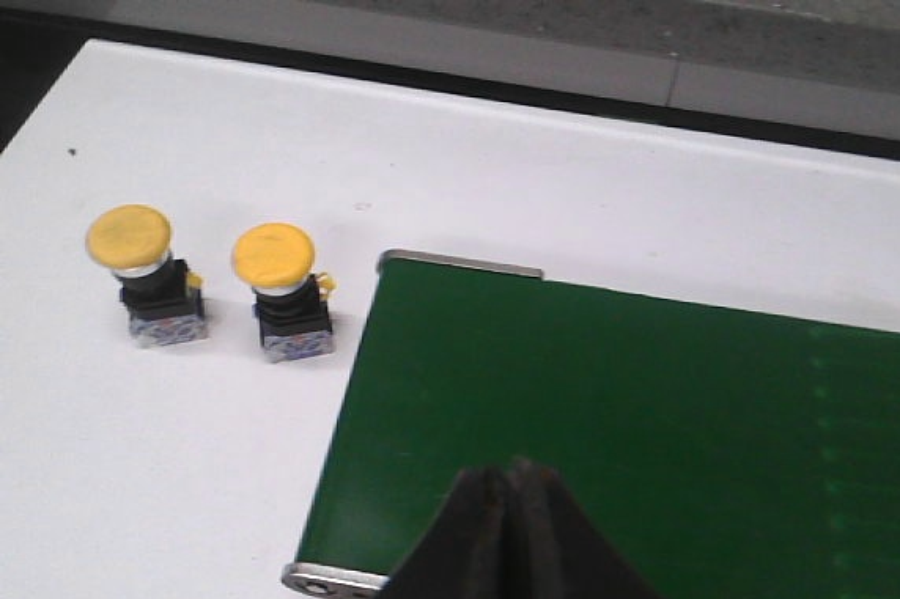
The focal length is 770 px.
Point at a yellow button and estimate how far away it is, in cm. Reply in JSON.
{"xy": [131, 236], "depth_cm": 36.1}
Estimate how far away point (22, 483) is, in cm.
36.9
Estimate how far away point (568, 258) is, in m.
0.461
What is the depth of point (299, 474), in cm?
37.9
